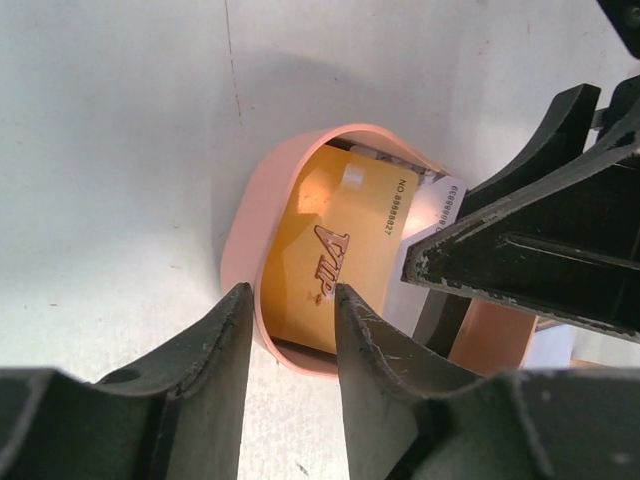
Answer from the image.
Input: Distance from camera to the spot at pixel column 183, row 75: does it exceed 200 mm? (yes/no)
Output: No.
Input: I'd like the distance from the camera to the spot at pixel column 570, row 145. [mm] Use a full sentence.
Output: The spot at pixel column 570, row 145 has a depth from the camera of 197 mm.
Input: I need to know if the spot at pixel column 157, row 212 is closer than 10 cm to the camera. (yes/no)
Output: No.
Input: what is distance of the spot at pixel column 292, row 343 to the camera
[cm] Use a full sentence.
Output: The spot at pixel column 292, row 343 appears at a camera distance of 18.1 cm.
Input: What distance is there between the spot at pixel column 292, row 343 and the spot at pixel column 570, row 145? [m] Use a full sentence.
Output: The real-world distance between the spot at pixel column 292, row 343 and the spot at pixel column 570, row 145 is approximately 0.151 m.
